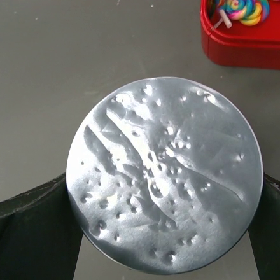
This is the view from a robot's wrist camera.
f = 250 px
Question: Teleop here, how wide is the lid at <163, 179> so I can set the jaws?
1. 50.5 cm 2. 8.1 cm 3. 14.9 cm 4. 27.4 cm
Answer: 2

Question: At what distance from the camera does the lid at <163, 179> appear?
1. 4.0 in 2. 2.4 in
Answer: 1

